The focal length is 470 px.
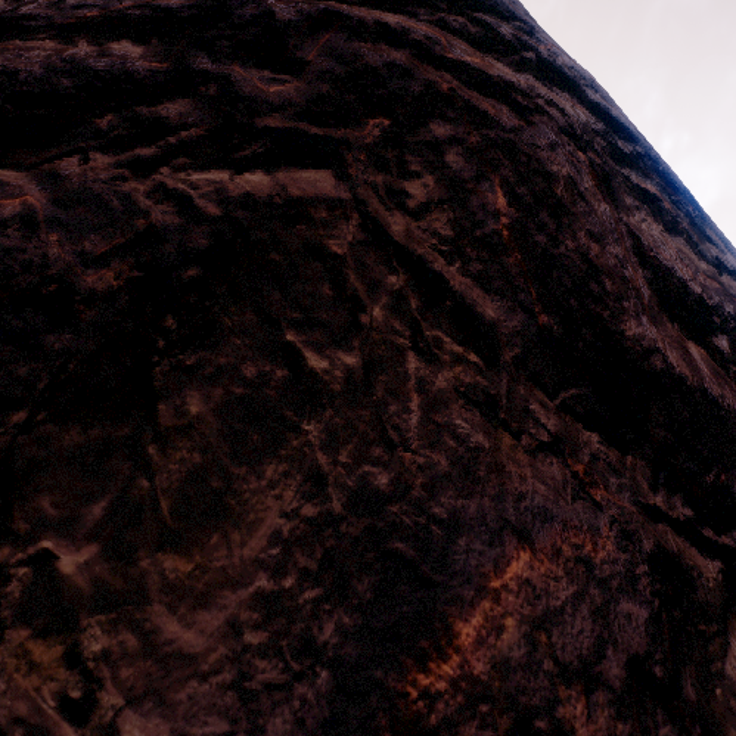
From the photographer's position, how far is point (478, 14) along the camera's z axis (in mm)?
2327

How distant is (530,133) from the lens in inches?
64.7

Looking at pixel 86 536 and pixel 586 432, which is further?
pixel 586 432

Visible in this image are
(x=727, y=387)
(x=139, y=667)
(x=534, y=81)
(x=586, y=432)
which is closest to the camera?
(x=139, y=667)

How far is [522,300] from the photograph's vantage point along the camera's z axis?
123cm

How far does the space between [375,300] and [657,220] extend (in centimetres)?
138

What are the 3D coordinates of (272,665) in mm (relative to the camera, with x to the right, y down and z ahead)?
(-124, 381, 590)

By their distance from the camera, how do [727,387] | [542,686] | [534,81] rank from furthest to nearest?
[534,81] → [727,387] → [542,686]

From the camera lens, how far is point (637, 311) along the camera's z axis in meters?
1.40

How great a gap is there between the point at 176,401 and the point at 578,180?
58.2 inches

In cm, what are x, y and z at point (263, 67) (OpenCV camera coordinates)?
(-32, -91, 143)

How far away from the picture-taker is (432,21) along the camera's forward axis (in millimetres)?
2008

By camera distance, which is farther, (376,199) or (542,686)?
(376,199)

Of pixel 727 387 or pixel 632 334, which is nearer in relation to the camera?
pixel 632 334

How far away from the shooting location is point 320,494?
75 cm

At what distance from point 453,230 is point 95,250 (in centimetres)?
85

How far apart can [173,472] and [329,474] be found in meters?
0.25

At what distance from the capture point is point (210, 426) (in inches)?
29.7

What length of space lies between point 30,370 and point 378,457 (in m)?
0.58

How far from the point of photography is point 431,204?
129 cm

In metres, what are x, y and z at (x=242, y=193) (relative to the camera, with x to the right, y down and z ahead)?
(-0.29, -0.40, 1.08)

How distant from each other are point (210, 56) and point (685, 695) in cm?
188
